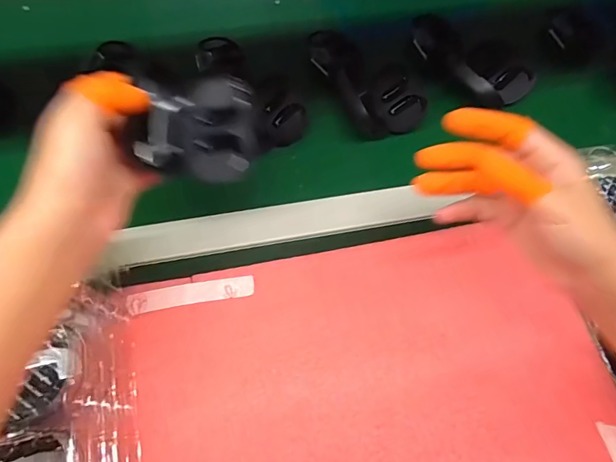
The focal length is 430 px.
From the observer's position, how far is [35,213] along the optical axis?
0.250m

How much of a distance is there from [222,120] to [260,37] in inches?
11.00

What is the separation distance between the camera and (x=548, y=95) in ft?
2.019

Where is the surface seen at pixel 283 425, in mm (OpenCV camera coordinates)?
(-20, 160, 361)

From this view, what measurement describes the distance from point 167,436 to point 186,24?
1.654ft

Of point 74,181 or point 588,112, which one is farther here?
point 588,112

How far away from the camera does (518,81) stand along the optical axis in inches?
20.20

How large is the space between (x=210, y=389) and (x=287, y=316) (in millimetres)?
90

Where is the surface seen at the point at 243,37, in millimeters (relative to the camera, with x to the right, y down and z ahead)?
(-87, -261, 580)

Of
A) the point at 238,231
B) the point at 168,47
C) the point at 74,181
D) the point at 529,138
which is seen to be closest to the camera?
the point at 74,181

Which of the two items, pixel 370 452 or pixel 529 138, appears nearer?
pixel 529 138

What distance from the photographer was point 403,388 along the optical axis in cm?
37.4

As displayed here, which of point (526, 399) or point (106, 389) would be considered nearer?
point (106, 389)

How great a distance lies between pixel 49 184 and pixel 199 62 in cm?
32.7

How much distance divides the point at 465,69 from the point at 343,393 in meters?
0.384

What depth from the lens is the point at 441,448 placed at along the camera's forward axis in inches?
13.96

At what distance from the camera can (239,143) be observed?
1.154ft

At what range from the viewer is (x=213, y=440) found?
360 mm

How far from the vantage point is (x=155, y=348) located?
390 millimetres

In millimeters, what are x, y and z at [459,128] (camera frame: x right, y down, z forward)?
(108, -73, 300)

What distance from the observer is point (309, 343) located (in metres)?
0.389

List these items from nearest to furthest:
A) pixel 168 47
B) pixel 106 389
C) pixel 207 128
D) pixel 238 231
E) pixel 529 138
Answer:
pixel 529 138, pixel 106 389, pixel 207 128, pixel 238 231, pixel 168 47

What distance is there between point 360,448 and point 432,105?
16.00 inches
